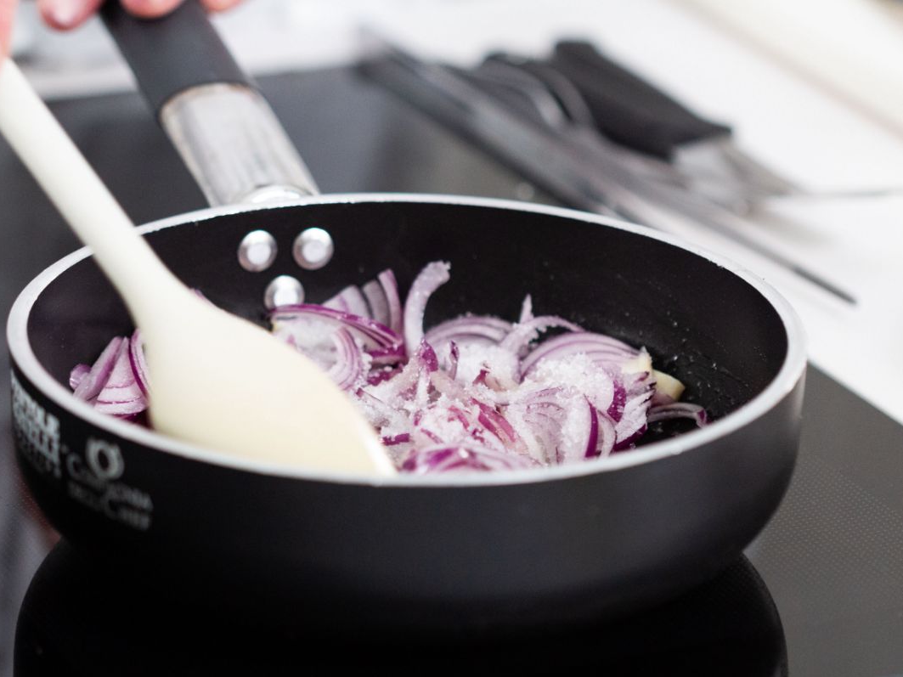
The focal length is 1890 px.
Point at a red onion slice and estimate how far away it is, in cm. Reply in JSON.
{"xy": [421, 301], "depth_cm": 56.1}
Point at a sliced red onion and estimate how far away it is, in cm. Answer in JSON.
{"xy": [348, 321], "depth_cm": 54.7}
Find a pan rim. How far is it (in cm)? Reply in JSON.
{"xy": [422, 481], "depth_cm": 41.2}
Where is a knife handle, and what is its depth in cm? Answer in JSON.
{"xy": [630, 104], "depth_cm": 75.8}
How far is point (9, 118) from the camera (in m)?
0.463
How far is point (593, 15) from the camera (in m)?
0.974
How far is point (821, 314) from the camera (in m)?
0.653
